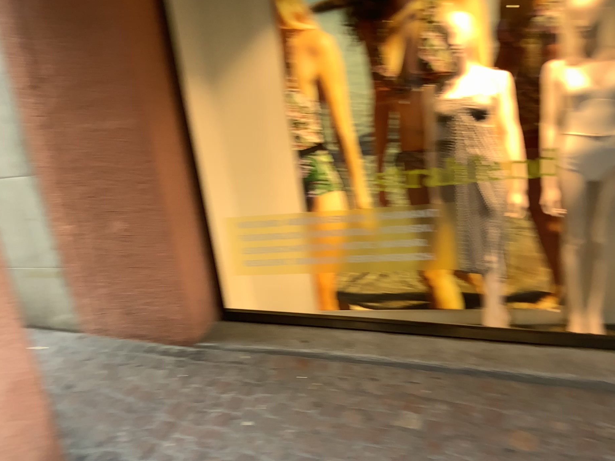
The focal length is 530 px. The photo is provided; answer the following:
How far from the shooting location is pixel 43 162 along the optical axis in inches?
99.0

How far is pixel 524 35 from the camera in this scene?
272 centimetres

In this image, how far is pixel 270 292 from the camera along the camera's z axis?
3532mm

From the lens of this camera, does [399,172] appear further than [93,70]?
Yes

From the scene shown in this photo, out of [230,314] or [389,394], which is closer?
[389,394]

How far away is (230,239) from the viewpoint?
9.09 feet

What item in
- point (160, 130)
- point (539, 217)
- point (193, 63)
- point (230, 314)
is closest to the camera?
point (160, 130)

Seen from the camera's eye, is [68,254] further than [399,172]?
No

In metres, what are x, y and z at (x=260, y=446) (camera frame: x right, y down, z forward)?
(-0.18, 0.82, 2.00)

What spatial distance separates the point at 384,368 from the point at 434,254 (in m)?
0.69

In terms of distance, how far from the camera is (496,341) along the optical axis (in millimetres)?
2458

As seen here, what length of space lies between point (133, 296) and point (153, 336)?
0.24 meters

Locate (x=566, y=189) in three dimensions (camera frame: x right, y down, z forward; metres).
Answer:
(1.31, -0.20, 2.68)

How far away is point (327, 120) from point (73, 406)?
2.01 meters

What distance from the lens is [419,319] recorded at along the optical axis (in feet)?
9.73

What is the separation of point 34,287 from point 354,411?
186 cm

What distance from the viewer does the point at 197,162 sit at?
3318mm

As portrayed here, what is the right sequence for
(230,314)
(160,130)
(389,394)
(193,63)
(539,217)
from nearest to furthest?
(389,394) < (160,130) < (539,217) < (230,314) < (193,63)

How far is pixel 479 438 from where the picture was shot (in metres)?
1.97

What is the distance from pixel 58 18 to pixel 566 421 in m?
2.66

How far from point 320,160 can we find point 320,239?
0.78 m

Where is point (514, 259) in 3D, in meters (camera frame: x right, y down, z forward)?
(1.21, 0.17, 3.09)

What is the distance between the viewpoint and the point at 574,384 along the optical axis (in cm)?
223
